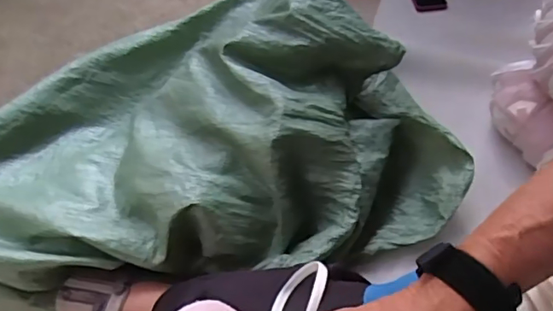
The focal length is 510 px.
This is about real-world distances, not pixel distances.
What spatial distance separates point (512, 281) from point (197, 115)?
23.23 inches

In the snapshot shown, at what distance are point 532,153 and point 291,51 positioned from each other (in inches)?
17.58

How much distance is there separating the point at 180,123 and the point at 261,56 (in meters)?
0.168

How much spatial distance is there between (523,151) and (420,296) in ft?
2.232

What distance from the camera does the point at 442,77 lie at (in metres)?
1.069

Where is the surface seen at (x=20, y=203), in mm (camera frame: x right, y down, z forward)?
(-352, 62, 754)

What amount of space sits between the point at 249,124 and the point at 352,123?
183 mm

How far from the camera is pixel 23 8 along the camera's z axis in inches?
59.03

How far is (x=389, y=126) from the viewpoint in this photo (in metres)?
0.838

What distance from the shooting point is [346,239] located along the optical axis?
737 mm

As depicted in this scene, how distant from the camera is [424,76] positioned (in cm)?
107.0

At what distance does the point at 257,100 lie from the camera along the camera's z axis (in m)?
0.762

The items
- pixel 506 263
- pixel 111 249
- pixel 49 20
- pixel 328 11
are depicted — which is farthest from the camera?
pixel 49 20

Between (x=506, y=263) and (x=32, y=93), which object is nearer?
(x=506, y=263)

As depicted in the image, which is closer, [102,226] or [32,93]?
[102,226]

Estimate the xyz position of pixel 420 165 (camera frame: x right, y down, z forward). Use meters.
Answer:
(0.262, 0.016, 0.903)

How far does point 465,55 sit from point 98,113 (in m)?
0.772

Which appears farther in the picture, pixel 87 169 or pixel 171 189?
pixel 87 169

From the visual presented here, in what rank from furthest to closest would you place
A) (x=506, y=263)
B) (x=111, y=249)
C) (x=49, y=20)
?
(x=49, y=20)
(x=111, y=249)
(x=506, y=263)

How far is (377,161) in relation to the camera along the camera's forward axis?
2.685 feet

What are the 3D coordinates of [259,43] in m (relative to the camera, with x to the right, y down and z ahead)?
(-0.026, -0.185, 0.818)

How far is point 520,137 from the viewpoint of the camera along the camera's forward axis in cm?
84.8

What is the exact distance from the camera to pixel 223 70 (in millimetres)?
836
